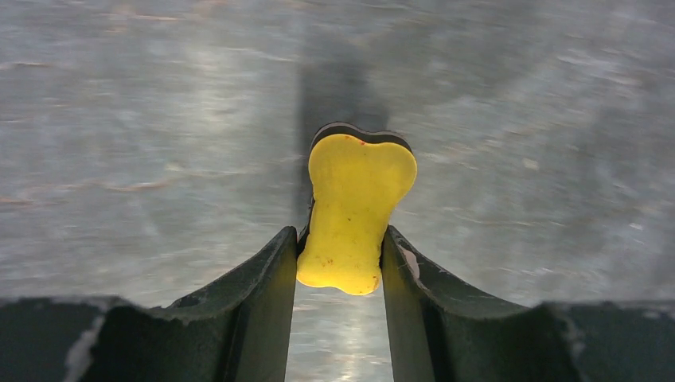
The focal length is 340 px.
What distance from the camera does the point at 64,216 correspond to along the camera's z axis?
159 mm

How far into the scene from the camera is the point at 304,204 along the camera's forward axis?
0.167 meters

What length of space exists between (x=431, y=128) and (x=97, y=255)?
0.174 meters

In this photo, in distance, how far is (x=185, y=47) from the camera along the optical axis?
0.442 feet

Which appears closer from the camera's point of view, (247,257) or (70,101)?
(70,101)

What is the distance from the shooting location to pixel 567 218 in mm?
183

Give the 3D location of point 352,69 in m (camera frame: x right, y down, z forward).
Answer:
(0.004, -0.051, 0.143)

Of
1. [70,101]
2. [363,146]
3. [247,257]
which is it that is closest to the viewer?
[363,146]

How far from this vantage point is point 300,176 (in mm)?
161

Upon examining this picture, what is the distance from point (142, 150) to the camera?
0.150m

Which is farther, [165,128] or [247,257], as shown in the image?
[247,257]

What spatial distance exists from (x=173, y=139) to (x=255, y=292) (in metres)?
0.099

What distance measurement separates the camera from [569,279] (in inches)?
7.92

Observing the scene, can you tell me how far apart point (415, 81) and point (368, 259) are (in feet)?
0.255

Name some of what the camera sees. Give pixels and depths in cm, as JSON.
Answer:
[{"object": "yellow eraser", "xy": [358, 199], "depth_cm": 12.3}]

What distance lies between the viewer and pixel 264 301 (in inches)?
3.13

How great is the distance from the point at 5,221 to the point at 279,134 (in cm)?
13.4

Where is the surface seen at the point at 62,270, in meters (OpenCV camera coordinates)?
(-0.141, 0.040, 0.171)
